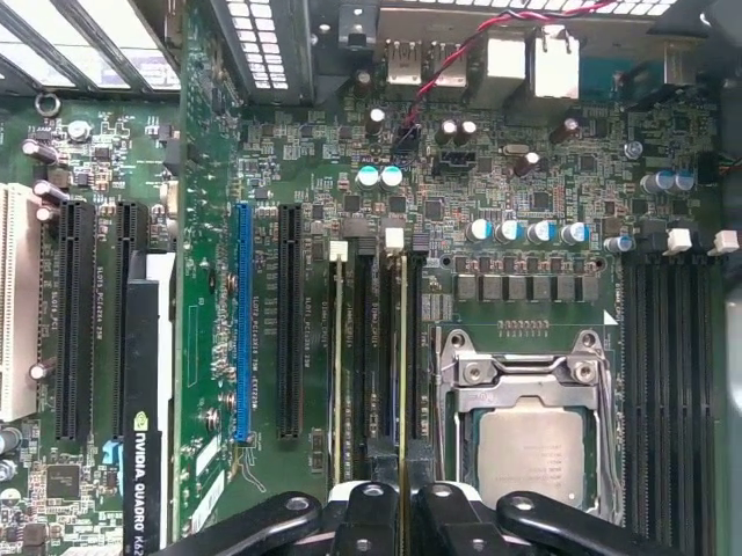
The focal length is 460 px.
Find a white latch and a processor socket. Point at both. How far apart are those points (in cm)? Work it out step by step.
White latch: pixel (394, 240), depth ≈ 16.8 cm
Processor socket: pixel (531, 429), depth ≈ 18.2 cm
Gap in the image plane ≈ 9.2 cm
Depth gap = 18.2 - 16.8 = 1.4 cm
Total distance = sqrt(gap in the image plane^2 + depth gap^2) = sqrt(9.2^2 + 1.4^2) = 9.3 cm
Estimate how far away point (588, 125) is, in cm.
19.6
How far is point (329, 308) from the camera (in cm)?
18.4
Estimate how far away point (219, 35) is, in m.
0.135
